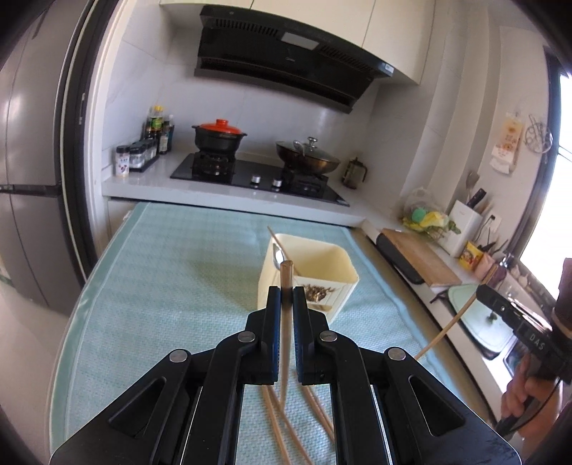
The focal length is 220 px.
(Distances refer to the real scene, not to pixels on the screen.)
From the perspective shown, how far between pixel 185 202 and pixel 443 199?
3.676ft

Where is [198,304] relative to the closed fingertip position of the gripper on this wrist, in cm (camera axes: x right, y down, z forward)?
(-16.0, 9.2, 25.1)

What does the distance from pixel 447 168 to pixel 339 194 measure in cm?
59.4

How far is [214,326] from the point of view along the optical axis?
1.153 feet

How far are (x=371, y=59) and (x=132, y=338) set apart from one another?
1213 mm

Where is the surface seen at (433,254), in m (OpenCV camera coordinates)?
(0.576, 0.066, 0.711)

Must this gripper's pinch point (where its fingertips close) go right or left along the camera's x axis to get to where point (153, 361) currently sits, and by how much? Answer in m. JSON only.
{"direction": "left", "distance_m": 0.199}

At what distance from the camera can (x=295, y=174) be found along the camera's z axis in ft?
3.140

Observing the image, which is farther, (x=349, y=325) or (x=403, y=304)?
(x=403, y=304)

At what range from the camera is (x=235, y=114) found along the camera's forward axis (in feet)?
3.389

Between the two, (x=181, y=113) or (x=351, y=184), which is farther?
(x=351, y=184)

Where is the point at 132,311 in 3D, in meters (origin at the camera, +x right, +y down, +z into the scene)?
(-0.271, 0.132, 0.309)

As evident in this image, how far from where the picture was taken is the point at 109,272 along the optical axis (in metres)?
0.354

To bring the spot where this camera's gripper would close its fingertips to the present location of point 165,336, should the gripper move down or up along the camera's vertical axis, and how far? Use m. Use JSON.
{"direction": "down", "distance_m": 0.129}

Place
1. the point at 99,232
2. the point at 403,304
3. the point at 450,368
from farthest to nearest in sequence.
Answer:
the point at 99,232
the point at 403,304
the point at 450,368

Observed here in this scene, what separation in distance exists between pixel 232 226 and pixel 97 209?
0.493 m

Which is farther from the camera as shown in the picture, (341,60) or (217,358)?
(341,60)

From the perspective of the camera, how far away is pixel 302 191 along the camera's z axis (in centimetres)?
93.1

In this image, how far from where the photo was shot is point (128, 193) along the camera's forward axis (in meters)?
0.592

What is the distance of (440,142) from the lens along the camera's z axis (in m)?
0.833

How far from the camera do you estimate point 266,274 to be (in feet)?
1.276

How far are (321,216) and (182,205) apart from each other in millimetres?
492

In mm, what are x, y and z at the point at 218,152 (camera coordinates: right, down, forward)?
(-273, -351, 846)

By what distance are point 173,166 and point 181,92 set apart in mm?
477

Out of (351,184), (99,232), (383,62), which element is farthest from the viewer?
(351,184)

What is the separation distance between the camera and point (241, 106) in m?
1.017

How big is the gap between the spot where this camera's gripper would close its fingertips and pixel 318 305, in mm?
265
